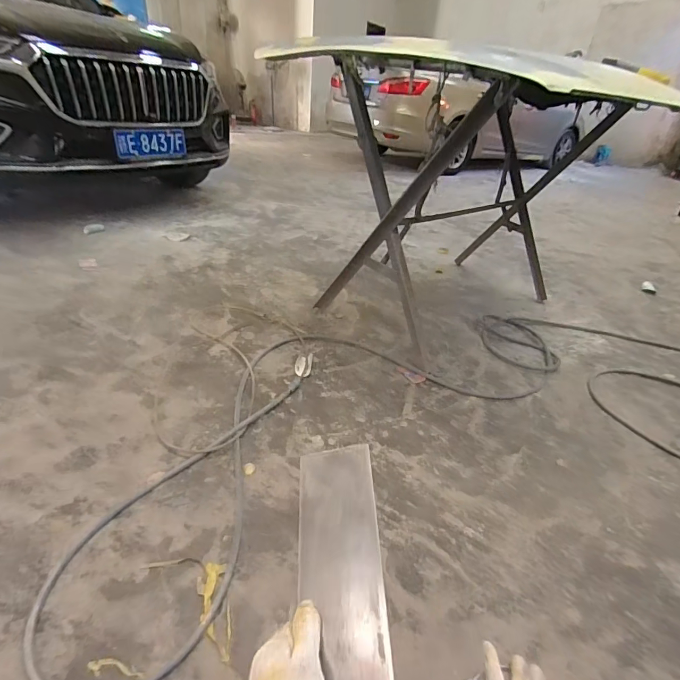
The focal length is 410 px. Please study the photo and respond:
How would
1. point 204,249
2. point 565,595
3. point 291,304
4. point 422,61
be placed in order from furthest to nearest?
point 204,249
point 291,304
point 422,61
point 565,595

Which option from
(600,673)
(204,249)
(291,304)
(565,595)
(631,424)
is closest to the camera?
(600,673)

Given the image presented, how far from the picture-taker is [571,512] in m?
1.062

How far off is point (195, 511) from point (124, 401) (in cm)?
48.7

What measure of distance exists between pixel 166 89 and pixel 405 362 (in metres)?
2.054

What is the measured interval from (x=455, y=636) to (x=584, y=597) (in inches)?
12.42

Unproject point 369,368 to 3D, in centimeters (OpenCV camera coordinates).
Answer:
(11.2, 10.8, 152.1)

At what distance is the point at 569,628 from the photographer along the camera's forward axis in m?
0.820

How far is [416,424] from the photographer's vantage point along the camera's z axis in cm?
129.8

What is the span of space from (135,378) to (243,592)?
2.680 ft

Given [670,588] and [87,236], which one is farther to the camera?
[87,236]

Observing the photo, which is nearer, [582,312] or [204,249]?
[582,312]

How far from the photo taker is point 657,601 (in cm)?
86.8

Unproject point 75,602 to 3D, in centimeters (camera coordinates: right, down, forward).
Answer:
(-51.2, 51.1, 80.7)

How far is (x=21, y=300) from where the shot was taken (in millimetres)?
1763

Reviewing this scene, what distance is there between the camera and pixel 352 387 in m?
1.424

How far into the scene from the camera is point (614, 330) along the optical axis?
1.882 metres

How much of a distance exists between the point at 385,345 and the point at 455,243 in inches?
56.94

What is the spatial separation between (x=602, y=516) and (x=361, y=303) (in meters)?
1.289

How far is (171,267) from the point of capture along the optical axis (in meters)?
2.136

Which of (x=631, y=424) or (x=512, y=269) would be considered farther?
(x=512, y=269)

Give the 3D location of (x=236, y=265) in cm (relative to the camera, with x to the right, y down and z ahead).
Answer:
(-55.1, -39.5, 223.6)

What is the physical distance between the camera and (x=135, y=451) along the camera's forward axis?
3.720 feet
